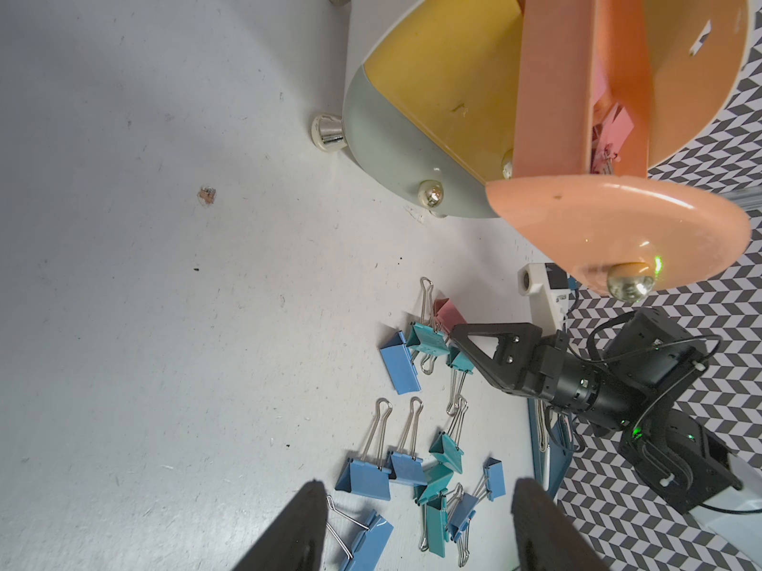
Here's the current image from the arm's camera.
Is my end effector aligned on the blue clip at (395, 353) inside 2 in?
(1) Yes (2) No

(2)

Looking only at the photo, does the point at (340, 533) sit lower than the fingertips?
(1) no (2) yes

(2)

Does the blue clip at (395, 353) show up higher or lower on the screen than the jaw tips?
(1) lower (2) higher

(2)

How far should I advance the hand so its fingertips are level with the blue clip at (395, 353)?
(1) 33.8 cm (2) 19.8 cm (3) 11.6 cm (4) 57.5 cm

(2)

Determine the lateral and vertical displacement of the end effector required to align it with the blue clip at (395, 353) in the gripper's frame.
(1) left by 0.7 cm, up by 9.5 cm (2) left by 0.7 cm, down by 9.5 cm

(2)

